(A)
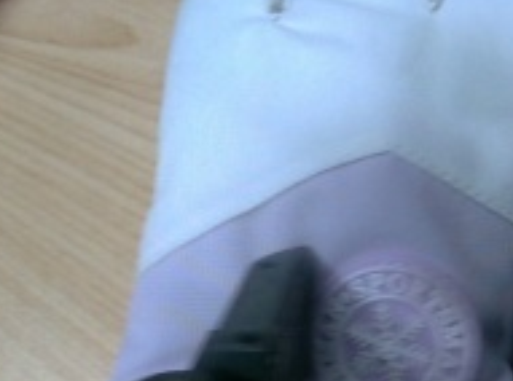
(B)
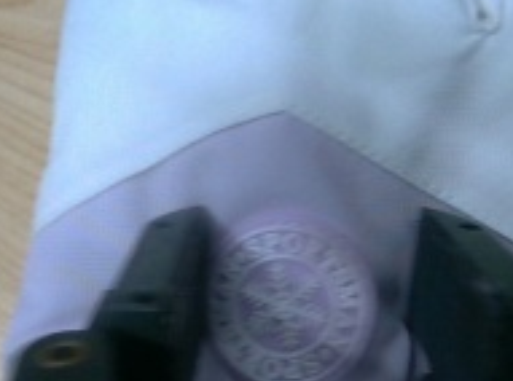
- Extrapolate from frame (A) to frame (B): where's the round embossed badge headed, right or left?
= left
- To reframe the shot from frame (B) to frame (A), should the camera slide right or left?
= left
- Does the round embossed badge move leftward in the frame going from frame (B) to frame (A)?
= no
